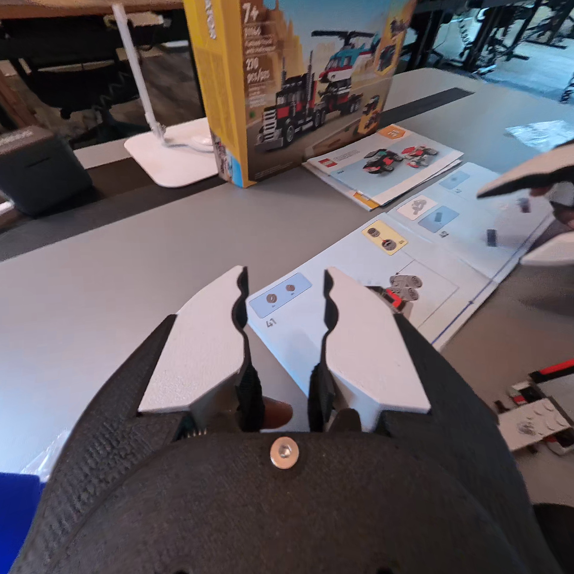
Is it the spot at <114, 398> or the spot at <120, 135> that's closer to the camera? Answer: The spot at <114, 398>
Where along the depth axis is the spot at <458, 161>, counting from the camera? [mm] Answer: Approx. 347mm
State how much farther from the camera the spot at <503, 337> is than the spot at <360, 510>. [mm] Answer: Approx. 146mm
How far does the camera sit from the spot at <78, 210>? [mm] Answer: Approx. 268mm
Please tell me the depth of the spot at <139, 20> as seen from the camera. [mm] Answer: Approx. 1154mm
